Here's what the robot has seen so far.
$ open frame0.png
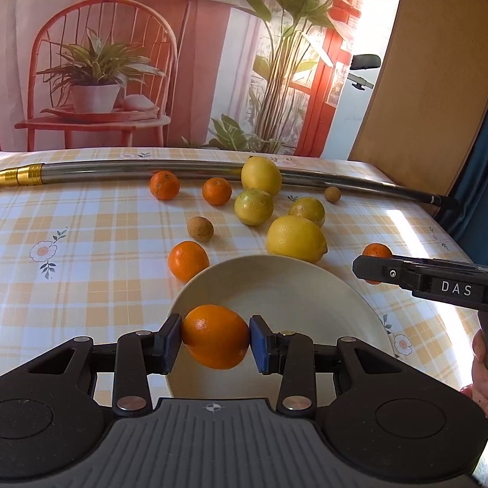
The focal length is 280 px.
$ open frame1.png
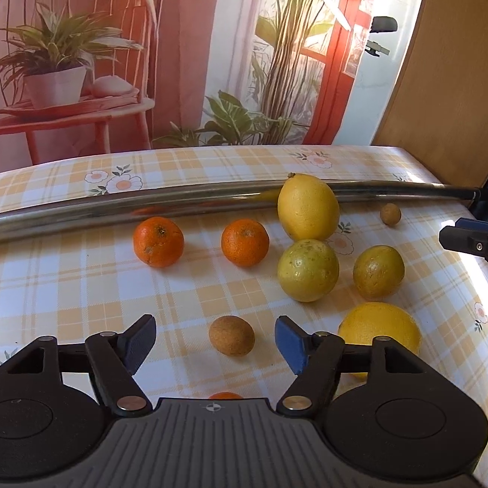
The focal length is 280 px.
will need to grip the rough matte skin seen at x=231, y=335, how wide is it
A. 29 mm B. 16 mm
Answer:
A.
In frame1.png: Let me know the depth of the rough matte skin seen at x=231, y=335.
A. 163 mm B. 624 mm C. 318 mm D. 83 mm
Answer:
A.
